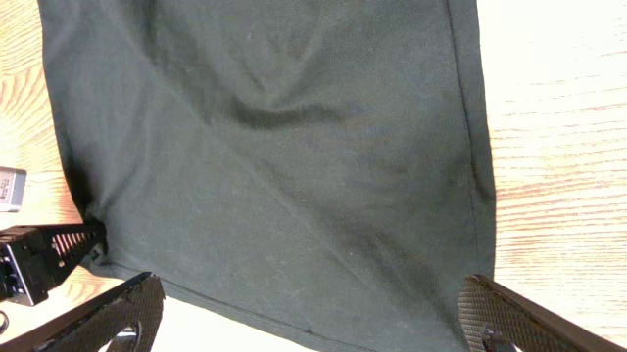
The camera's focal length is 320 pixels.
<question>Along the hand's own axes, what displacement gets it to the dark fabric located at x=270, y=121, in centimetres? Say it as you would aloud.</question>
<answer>left three centimetres, up zero centimetres and forward nineteen centimetres</answer>
